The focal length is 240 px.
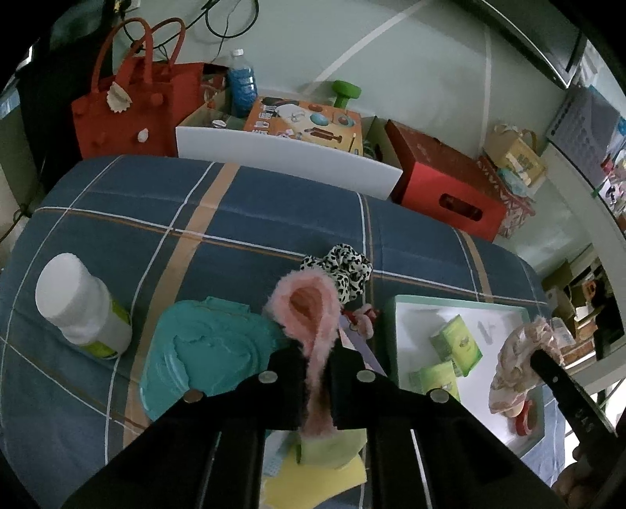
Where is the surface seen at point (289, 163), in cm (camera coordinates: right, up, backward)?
(-3.7, 17.6, -37.3)

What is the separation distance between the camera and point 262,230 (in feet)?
0.921

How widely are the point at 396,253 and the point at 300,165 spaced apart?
8.29 inches

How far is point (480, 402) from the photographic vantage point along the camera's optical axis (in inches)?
8.44

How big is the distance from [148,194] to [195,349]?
0.267 metres

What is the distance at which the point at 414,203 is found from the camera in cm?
46.9

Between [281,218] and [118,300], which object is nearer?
[118,300]

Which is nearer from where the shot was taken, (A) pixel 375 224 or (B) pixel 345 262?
(B) pixel 345 262

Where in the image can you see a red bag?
(133, 106)

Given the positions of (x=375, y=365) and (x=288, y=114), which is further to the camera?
(x=288, y=114)

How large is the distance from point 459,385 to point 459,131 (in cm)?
71.3

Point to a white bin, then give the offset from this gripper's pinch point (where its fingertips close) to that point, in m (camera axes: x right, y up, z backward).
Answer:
(286, 157), offset (-0.042, 0.218, -0.234)

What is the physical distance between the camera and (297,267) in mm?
263

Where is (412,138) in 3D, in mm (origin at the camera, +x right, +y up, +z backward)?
(249, 323, -499)

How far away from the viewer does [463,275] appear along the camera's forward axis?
1.079 feet

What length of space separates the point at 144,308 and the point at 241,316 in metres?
0.139

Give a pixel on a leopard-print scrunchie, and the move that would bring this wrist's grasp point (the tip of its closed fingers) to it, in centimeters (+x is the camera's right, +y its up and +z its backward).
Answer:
(344, 266), offset (3.6, 3.7, -13.1)

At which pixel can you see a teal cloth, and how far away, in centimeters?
[204, 349], 11.7 centimeters

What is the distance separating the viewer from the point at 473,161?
606mm

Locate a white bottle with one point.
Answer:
(82,309)

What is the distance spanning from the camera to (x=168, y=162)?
0.314m

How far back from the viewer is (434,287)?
0.977ft
